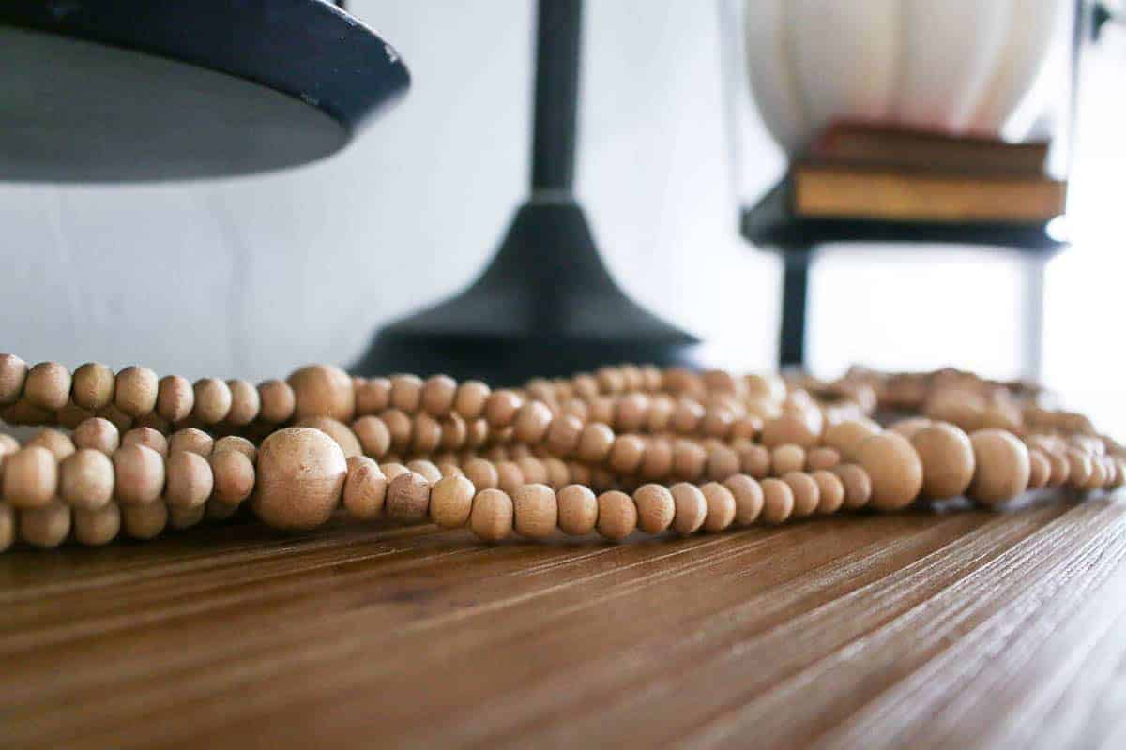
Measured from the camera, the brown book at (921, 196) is 82.4 centimeters away.
